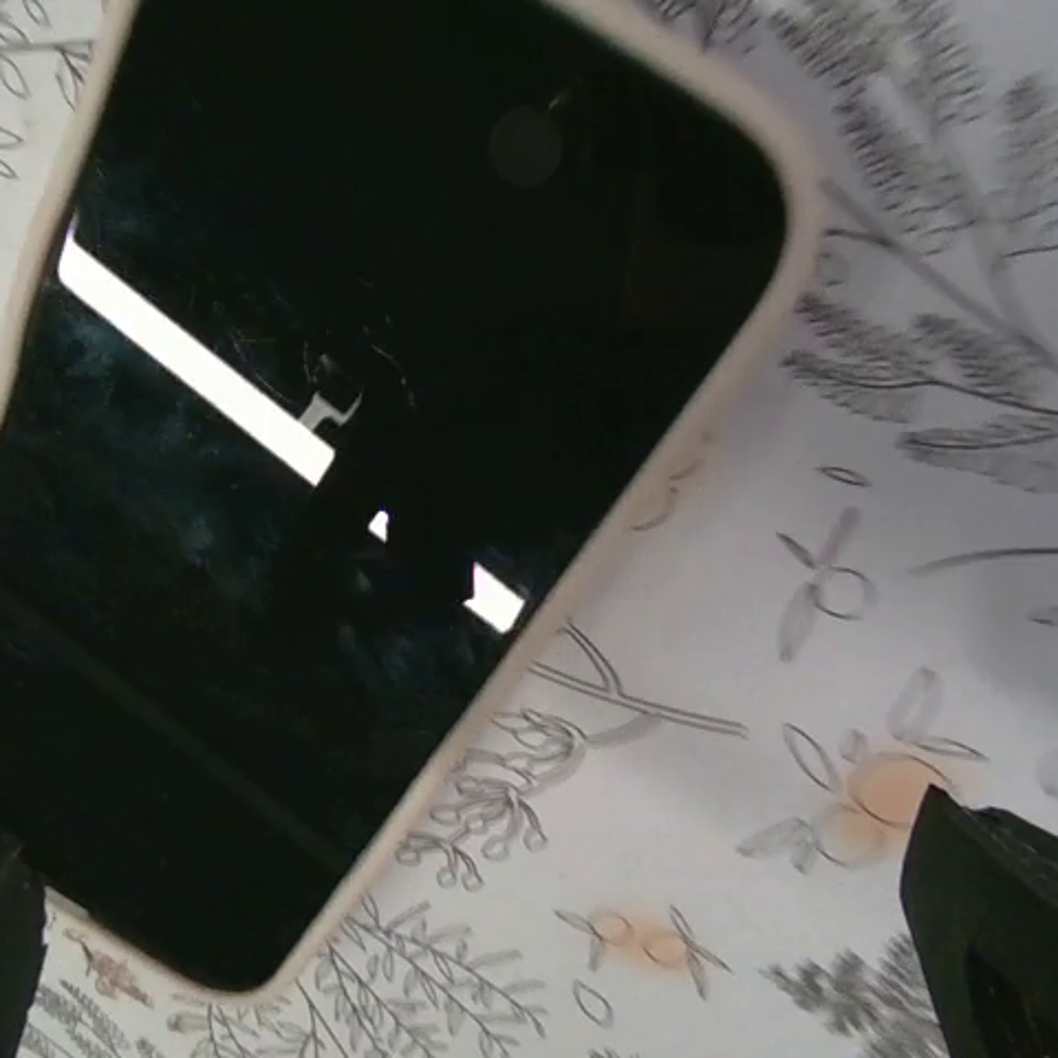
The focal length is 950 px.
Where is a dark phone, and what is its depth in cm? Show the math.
Pixel: (417, 258)
Edge pixels: (45, 280), (537, 603)
Apparent size = sqrt((537 - 45)^2 + (603 - 280)^2) = 589 px
Real size ≈ 6.9 cm
Depth = focal length * real size / apparent size = 950 * 6.9 / 589 = 11.1 cm
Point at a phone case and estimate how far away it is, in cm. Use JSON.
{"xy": [750, 109], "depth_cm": 9.0}
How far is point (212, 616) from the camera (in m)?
0.125
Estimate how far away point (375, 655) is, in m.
0.121
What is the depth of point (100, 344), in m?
0.112
